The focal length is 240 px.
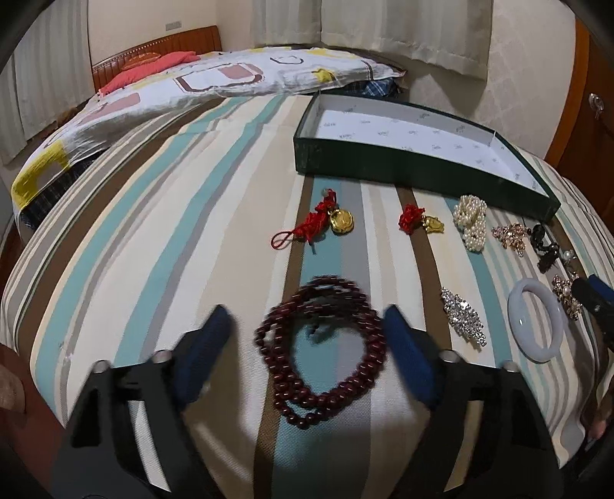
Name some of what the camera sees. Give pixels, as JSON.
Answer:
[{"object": "pale white jade bangle", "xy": [535, 321]}, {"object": "clear rhinestone brooch", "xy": [462, 317]}, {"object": "bundled white pearl bracelet", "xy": [471, 221]}, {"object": "dark red beaded necklace", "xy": [326, 353]}]

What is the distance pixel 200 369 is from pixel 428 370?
0.274 feet

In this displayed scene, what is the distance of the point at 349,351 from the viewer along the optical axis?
109 millimetres

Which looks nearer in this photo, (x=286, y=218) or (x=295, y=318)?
(x=295, y=318)

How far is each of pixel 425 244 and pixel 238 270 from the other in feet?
0.42

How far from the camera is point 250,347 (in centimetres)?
10.9

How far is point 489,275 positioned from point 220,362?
7.35 inches

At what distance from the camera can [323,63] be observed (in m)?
0.68

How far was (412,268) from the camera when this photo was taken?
142 millimetres

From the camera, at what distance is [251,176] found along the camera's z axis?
0.20 meters

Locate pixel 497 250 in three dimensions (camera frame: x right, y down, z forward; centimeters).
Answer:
(16.3, 0.2, 15.3)

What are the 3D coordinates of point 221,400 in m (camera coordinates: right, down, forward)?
(-0.041, 0.072, 0.090)

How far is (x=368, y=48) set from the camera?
75.5 centimetres

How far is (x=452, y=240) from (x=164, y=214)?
0.766 ft

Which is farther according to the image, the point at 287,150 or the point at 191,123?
the point at 191,123

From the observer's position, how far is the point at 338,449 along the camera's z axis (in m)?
0.07

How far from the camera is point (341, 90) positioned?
0.72 meters

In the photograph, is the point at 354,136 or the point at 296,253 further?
the point at 354,136
